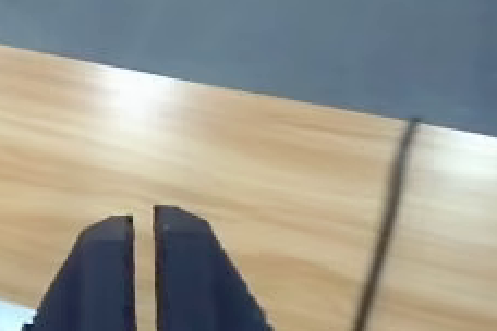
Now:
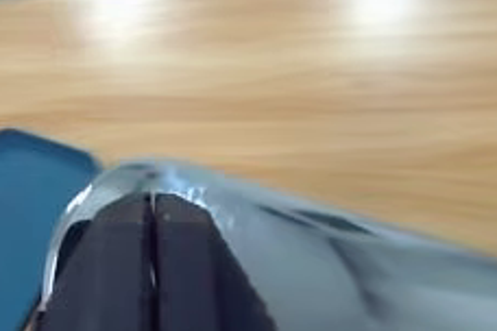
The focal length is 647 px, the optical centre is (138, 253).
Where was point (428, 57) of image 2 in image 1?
[25, 140]
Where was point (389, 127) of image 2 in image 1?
out of view
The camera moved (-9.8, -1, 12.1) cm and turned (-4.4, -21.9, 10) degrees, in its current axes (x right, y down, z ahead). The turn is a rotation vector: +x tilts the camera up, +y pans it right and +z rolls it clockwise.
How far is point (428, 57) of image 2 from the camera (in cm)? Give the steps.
Match in image 1: (25, 140)
Lens distortion: small
With the camera's turn undone = (25, 140) rotated by (4.4, 21.9, -10) degrees = (251, 87)
Disparity in x = 251 − 428 = -177 px
Pixels from centre = 251 − 138 = 113 px
Depth = (focal length × move right − pixels from centre × move ahead) / disparity = (647 × (-9.8) − 113 × 12.1) / (-177) = (-6340.6 − 1367.3) / (-177) = -7707.9 / (-177) = 43.5 cm
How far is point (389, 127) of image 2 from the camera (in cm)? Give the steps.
Match in image 1: out of view, so can't triangulate
Estimated depth ≈ 43.3 cm
